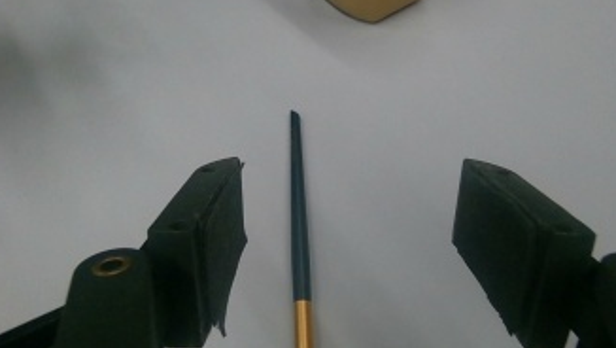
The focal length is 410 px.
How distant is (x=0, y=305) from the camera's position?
0.603ft

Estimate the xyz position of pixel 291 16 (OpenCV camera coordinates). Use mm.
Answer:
(-11, -109, 284)

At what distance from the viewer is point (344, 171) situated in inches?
8.20

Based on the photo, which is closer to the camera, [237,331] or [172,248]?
[172,248]

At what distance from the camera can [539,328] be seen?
0.08m

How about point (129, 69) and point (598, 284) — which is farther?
point (129, 69)

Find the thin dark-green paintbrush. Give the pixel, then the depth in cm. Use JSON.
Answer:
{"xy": [295, 231], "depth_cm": 18.7}

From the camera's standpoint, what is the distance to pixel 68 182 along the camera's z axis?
21.9cm

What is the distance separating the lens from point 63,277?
189 millimetres

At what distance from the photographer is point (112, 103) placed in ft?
0.82

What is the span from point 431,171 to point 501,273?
0.400 ft

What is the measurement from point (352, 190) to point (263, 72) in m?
0.10

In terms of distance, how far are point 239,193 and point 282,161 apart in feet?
0.37

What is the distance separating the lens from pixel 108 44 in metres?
0.28

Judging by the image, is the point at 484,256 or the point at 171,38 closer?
the point at 484,256

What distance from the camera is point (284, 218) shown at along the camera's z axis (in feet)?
0.64

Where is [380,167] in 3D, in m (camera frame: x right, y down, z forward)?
(0.037, -0.003, 0.208)

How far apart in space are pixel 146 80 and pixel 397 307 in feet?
0.66
